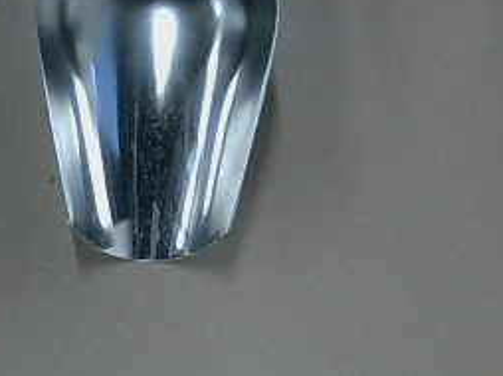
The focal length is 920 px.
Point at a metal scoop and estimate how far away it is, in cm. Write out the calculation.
Location: (157, 4)
Edges: (42, 53), (270, 53)
Size in the image = 270 - 42 = 228 px
Actual size ≈ 9.3 cm
Depth = focal length × actual size / size in the image = 920 × 9.3 / 228 = 37.5 cm
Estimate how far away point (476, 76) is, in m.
0.41
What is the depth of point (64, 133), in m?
0.38
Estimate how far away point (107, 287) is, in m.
0.40
